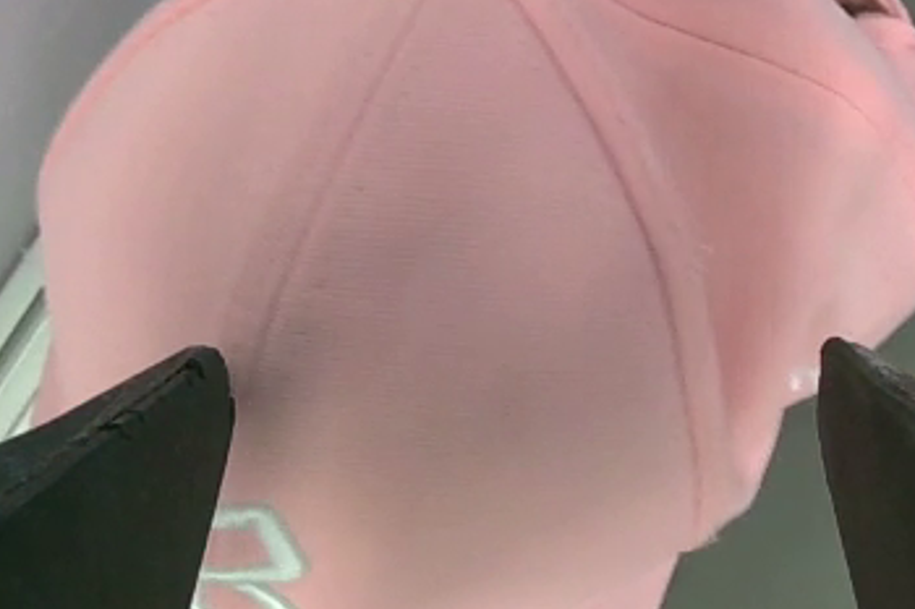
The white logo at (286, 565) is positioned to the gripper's left.
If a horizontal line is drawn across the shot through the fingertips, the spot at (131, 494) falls below it.
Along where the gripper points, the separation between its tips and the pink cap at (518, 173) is 2 cm.
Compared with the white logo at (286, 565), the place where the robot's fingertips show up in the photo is higher.
